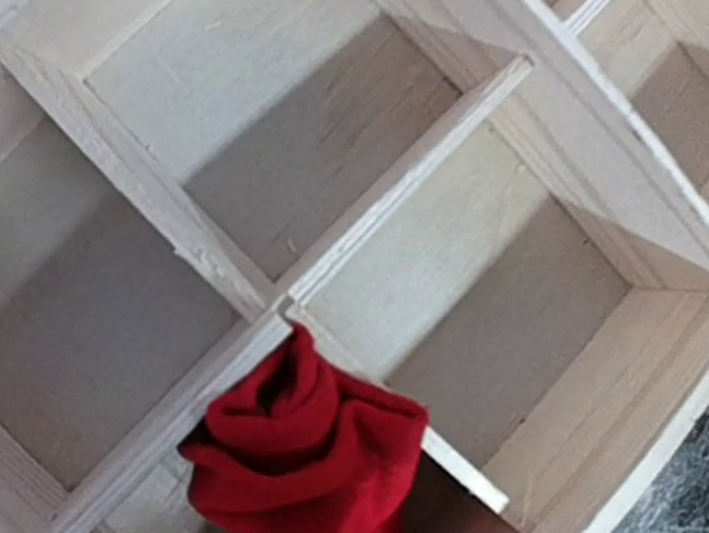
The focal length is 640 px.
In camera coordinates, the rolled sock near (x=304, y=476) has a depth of 0.115 m.
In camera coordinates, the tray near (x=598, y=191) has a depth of 0.151 m.
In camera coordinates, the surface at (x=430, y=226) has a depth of 0.164 m.
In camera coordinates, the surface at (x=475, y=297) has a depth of 0.166 m.
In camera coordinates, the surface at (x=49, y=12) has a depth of 0.106 m.
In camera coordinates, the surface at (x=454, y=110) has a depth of 0.132 m.
